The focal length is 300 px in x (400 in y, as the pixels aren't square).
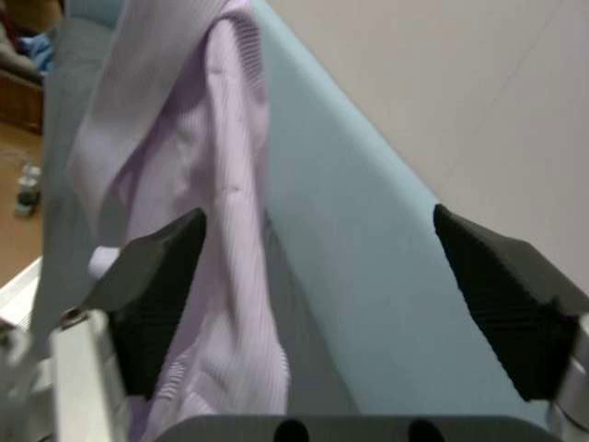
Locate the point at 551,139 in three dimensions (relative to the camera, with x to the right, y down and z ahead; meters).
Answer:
(0.449, -0.107, 0.510)

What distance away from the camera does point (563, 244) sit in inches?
19.27

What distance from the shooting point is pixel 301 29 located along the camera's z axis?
1029mm

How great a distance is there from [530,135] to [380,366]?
0.456m

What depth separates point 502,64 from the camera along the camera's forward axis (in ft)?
1.874

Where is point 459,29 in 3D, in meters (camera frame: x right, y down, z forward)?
(0.358, -0.307, 0.629)

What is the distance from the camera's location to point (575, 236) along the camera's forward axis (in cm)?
47.9

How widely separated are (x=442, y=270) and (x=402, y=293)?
97mm

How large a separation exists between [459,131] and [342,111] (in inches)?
12.43

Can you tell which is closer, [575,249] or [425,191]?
[575,249]

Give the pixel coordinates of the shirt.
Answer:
[220,185]

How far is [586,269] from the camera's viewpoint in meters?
0.467

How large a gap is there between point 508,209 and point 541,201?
49 mm

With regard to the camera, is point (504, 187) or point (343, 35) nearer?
point (504, 187)

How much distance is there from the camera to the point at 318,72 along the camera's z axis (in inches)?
36.29

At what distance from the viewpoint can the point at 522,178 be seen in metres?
0.540

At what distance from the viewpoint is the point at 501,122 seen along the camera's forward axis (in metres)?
0.571
